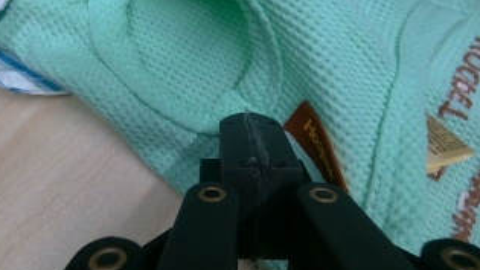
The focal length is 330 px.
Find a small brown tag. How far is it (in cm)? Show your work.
Location: (304, 125)
Endpoints: (294, 112), (343, 176)
Span in the image = √((343 - 294)² + (176 - 112)²) = 81 px
Real span ≈ 2.2 cm
Distance = focal length · real span / span in the image = 330 · 2.2 / 81 = 9.0 cm
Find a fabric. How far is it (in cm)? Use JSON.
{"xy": [189, 31], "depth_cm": 11.1}
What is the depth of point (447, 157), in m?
0.12
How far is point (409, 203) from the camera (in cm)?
9.1
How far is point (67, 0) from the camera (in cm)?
12.6
